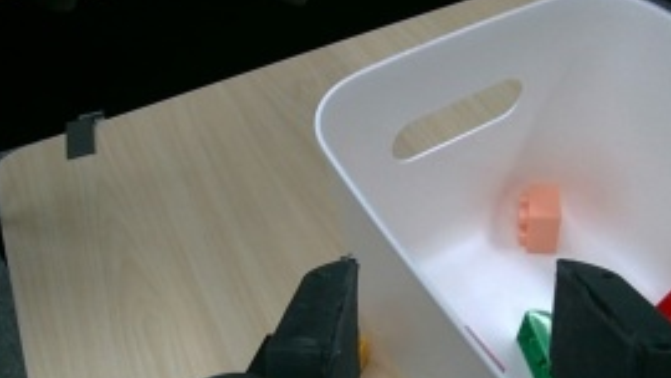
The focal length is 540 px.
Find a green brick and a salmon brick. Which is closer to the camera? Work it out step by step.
Green brick: pixel (535, 351), depth ≈ 29.5 cm
Salmon brick: pixel (538, 217), depth ≈ 32.5 cm
Comparison: 29.5 < 32.5
Closer: green brick
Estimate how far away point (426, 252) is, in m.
0.341
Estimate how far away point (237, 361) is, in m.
0.314
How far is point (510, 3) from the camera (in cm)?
53.8
